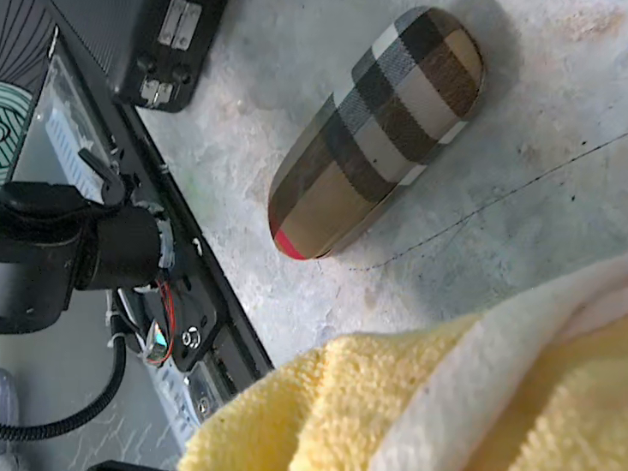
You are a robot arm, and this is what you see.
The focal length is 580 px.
Question: need distance the surface at column 468, row 283 to the surface at column 341, row 192
A rough figure will do.
Answer: around 8 centimetres

Question: Which has more distance from the camera: the surface at column 341, row 192 or the surface at column 597, row 36?
Answer: the surface at column 341, row 192

Question: Which one is more in the foreground, the surface at column 74, row 373 or the surface at column 135, row 282?
Answer: the surface at column 135, row 282

Question: For this photo, is the surface at column 193, row 223 or the surface at column 468, row 283 closer to the camera?
Answer: the surface at column 468, row 283

Question: What's the depth of the surface at column 444, row 193 in this frame? A rough figure will do.
Answer: around 31 centimetres

Question: Using depth, how far is the surface at column 193, row 223 from the surface at column 135, row 282? A rough figure will do.
Answer: around 6 centimetres

Question: In the actual world, the surface at column 444, row 193 is how far from the surface at column 74, row 373? A rough figure will do.
Answer: around 47 centimetres

